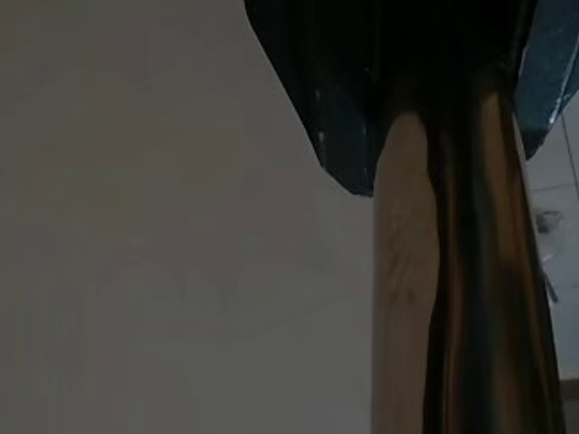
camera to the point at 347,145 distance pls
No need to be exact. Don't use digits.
Eight centimetres.
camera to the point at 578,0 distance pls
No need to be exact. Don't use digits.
Seven centimetres.
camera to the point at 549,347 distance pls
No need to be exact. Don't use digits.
Six centimetres.
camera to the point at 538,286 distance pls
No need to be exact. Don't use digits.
Six centimetres.
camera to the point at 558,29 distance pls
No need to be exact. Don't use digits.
Seven centimetres.
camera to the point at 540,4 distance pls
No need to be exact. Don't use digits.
Seven centimetres.
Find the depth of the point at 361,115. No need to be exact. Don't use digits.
Eight centimetres.
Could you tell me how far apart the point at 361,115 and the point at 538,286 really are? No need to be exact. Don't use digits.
Three centimetres.
